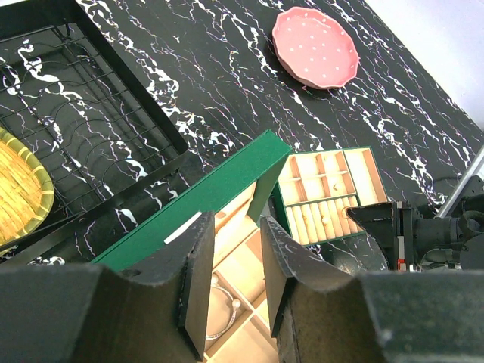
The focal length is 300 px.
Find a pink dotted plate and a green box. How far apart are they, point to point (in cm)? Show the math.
Pink dotted plate: at (314, 49), depth ≈ 60.9 cm
Green box: at (259, 162), depth ≈ 24.3 cm
Offset across the image ≈ 29.5 cm
Depth offset = 60.9 - 24.3 = 36.6 cm
Distance = √(offset across the image² + depth offset²) = √(29.5² + 36.6²) = 47.0 cm
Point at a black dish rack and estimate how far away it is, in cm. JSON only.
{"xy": [74, 103], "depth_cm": 42.8}
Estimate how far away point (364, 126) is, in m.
0.601
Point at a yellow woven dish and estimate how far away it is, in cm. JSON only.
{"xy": [26, 183], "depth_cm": 34.0}
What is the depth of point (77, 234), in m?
0.379
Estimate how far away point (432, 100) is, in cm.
70.1
